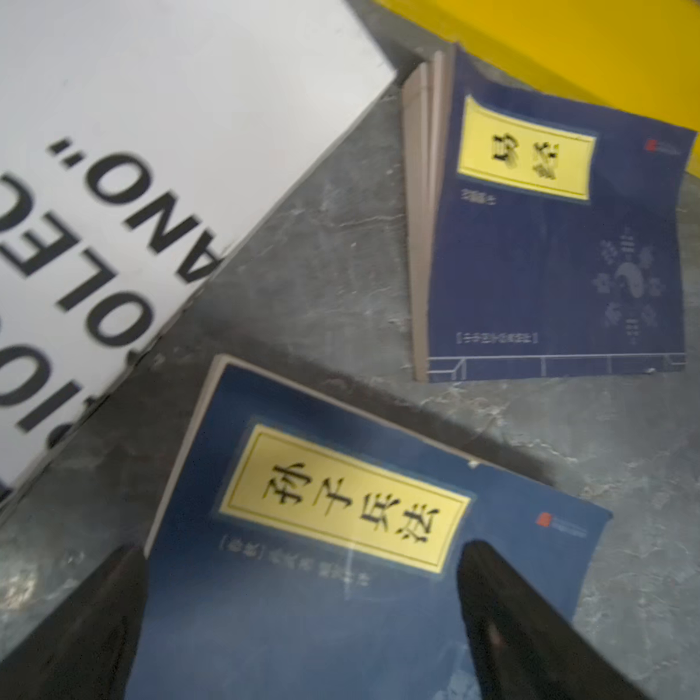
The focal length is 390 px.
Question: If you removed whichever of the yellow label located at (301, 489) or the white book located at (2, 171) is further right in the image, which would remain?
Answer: the white book

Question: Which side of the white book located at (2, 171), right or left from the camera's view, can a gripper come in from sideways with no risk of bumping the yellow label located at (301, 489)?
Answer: left

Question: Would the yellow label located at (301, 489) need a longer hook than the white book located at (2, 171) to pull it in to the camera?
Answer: yes

